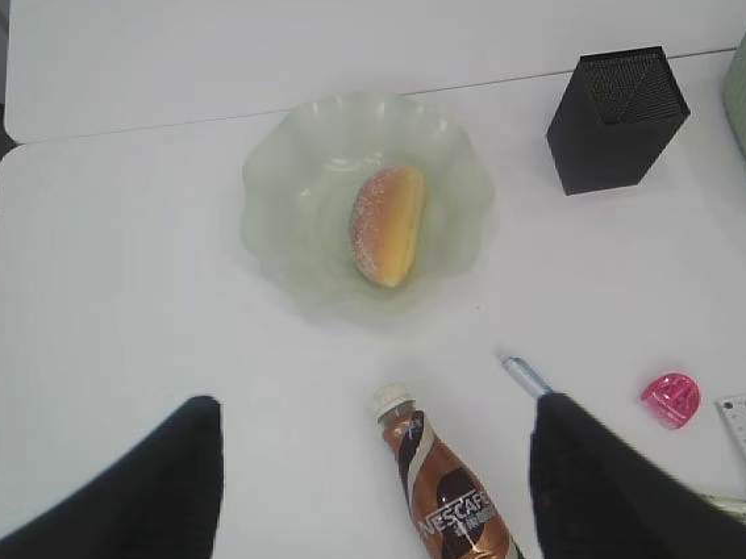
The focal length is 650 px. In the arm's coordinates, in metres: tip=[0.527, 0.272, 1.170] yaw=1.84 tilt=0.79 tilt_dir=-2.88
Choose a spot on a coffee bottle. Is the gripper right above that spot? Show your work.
Coffee bottle: at (472, 549)
Spot straight below the gripper: (362, 533)
Offset right in the picture ≈ 0.075 m
Offset up in the picture ≈ -0.011 m
Picture right, in the arm's axes = (cos(yaw), sin(yaw)) = (cos(1.84), sin(1.84)) = (-0.266, 0.964)
Picture up, in the arm's axes = (-sin(yaw), cos(yaw)) = (-0.964, -0.266)
Move = offset right × picture right + offset up × picture up = 0.075 × (-0.266, 0.964) + (-0.011) × (-0.964, -0.266) = (-0.009, 0.075) m
Target = tip + move = (0.527, 0.272) + (-0.009, 0.075) = (0.518, 0.347) m
Length of the move = √((-0.009)² + 0.075²) = 0.076 m
Lined up (within 0.02 m)? 0.076 ≥ 0.02, so no
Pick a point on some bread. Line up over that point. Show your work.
Bread: at (387, 209)
Spot straight below the gripper: (362, 533)
Offset right in the picture ≈ 0.018 m
Offset up in the picture ≈ 0.248 m
Picture right, in the arm's axes = (cos(yaw), sin(yaw)) = (cos(1.84), sin(1.84)) = (-0.266, 0.964)
Picture up, in the arm's axes = (-sin(yaw), cos(yaw)) = (-0.964, -0.266)
Move = offset right × picture right + offset up × picture up = 0.018 × (-0.266, 0.964) + 0.248 × (-0.964, -0.266) = (-0.244, -0.049) m
Target = tip + move = (0.527, 0.272) + (-0.244, -0.049) = (0.283, 0.223) m
Length of the move = √((-0.244)² + (-0.049)²) = 0.249 m
Lined up already (within 0.02 m)? 0.249 ≥ 0.02, so no
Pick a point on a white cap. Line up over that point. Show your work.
White cap: at (391, 396)
Spot straight below the gripper: (362, 533)
Offset right in the picture ≈ 0.021 m
Offset up in the picture ≈ 0.096 m
Picture right, in the arm's axes = (cos(yaw), sin(yaw)) = (cos(1.84), sin(1.84)) = (-0.266, 0.964)
Picture up, in the arm's axes = (-sin(yaw), cos(yaw)) = (-0.964, -0.266)
Move = offset right × picture right + offset up × picture up = 0.021 × (-0.266, 0.964) + 0.096 × (-0.964, -0.266) = (-0.098, -0.005) m
Target = tip + move = (0.527, 0.272) + (-0.098, -0.005) = (0.429, 0.267) m
Length of the move = √((-0.098)² + (-0.005)²) = 0.098 m
Lined up already (within 0.02 m)? 0.098 ≥ 0.02, so no
